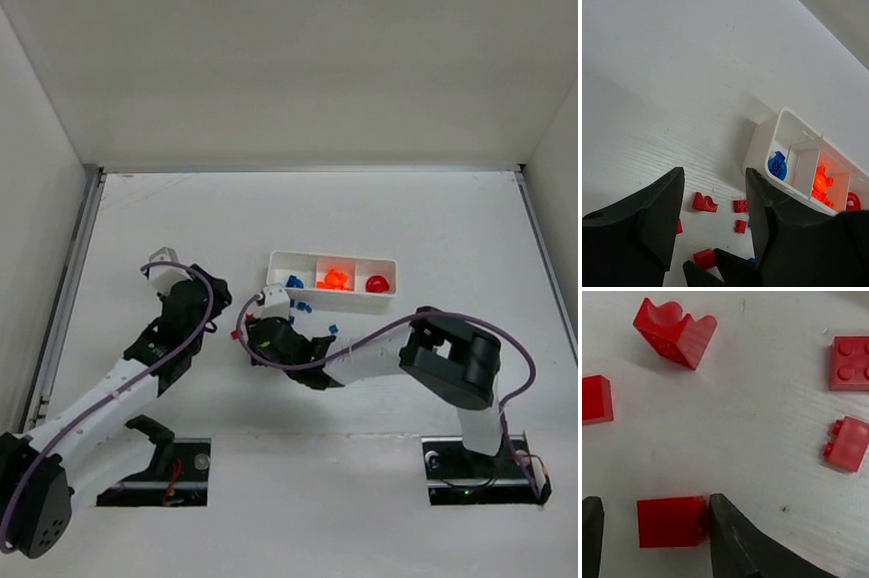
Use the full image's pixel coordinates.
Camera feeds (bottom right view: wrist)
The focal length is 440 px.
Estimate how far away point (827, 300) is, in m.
0.149
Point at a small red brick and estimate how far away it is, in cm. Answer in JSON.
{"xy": [672, 520], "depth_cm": 14.3}
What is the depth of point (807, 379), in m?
0.148
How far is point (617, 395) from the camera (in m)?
0.163
